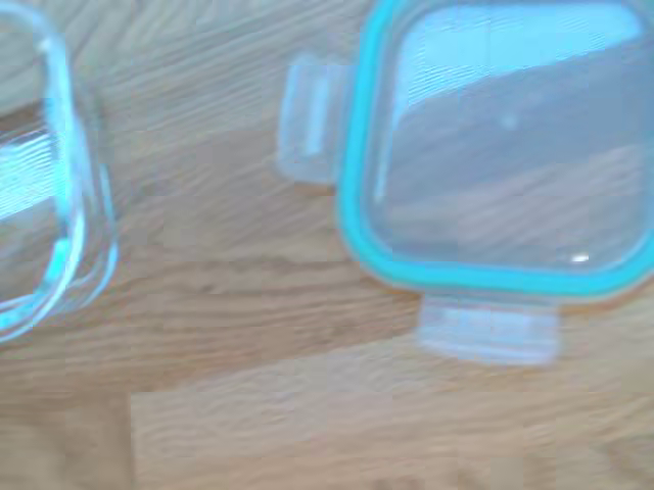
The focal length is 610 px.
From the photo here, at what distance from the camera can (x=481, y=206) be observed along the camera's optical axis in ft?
0.79

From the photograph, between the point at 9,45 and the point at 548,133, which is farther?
the point at 9,45

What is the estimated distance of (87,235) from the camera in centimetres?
27.6

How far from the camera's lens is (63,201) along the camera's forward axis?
23.4 cm

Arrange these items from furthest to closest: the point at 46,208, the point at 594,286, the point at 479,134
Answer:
the point at 46,208
the point at 479,134
the point at 594,286

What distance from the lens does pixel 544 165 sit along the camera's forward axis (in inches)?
9.38

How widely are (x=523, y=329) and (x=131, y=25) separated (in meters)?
0.22

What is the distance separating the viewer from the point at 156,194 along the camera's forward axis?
0.27m

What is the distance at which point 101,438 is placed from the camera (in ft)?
0.86

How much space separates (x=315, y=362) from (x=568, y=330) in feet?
0.32

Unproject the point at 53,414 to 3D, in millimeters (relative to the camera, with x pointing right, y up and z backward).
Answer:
(-123, -72, -269)

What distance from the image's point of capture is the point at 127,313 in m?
0.27

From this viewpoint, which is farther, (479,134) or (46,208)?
(46,208)

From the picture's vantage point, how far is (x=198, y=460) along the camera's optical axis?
0.833 feet

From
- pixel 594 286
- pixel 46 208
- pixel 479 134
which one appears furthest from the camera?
pixel 46 208

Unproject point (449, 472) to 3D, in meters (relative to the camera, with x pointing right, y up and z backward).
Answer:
(0.043, -0.085, -0.233)

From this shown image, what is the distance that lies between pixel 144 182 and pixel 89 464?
12.4cm

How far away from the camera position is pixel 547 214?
23.5 cm

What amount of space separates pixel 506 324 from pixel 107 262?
172 mm

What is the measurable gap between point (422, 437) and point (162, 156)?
16.3cm

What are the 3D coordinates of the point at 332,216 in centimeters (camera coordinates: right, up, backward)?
(-0.1, 1.3, -25.4)

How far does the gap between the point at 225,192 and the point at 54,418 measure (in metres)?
0.12

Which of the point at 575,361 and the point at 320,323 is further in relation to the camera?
the point at 320,323
